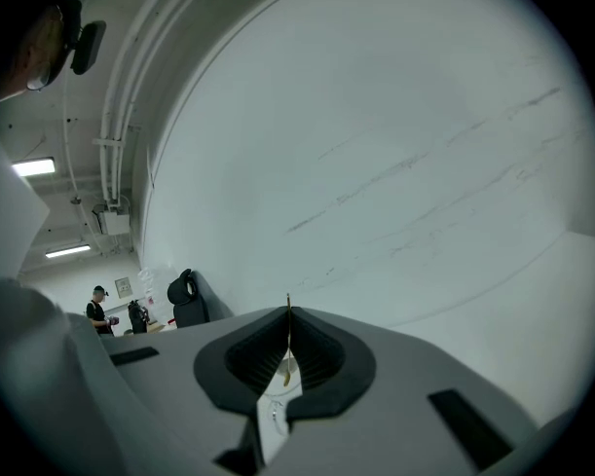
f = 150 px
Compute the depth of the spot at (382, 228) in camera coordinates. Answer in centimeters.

approximately 27.5 centimeters

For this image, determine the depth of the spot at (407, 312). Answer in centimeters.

approximately 26.4 centimeters

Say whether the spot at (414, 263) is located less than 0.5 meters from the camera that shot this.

yes

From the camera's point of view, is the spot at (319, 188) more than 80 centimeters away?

no

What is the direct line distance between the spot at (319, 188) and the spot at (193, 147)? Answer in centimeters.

approximately 72.4 centimeters

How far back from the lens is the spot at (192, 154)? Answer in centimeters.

approximately 59.1 centimeters

